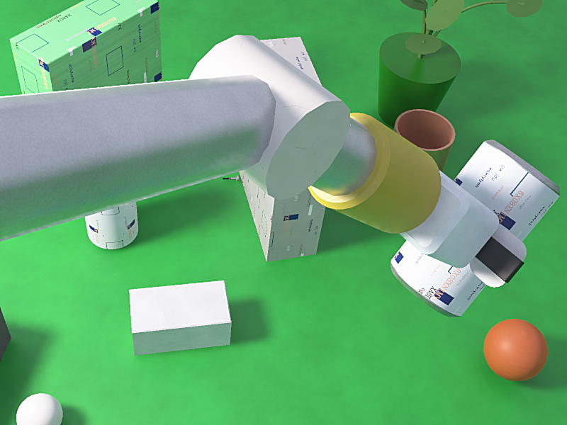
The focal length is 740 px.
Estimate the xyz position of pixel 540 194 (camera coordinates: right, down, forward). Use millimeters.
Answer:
(177, -12, 509)

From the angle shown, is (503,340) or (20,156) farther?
(503,340)

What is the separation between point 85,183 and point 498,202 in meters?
0.35

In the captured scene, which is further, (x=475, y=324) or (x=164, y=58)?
(x=164, y=58)

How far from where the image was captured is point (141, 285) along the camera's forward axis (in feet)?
2.80

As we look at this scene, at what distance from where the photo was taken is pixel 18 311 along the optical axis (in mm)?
815

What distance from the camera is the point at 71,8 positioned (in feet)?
2.70

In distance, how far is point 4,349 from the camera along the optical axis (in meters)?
0.78

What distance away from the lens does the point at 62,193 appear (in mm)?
221

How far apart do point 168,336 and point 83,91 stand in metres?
0.56

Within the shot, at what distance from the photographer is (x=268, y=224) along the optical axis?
2.794ft

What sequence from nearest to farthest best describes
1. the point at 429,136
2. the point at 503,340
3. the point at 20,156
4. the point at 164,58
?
the point at 20,156 < the point at 503,340 < the point at 429,136 < the point at 164,58

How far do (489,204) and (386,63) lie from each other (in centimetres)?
52.6

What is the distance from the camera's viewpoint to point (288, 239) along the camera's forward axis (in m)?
0.87

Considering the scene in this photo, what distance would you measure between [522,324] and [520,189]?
32.6 centimetres

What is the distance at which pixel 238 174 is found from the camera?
0.98 m

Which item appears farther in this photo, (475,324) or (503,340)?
(475,324)

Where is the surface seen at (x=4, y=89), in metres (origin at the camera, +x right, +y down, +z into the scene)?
(-0.396, -0.175, 1.046)

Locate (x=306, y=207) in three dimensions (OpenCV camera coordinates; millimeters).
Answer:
(26, -5, 829)

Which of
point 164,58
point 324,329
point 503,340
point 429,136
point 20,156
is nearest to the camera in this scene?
point 20,156

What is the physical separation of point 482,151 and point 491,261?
0.09 meters

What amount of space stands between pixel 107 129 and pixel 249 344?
604 mm

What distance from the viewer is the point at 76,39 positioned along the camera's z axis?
31.01 inches
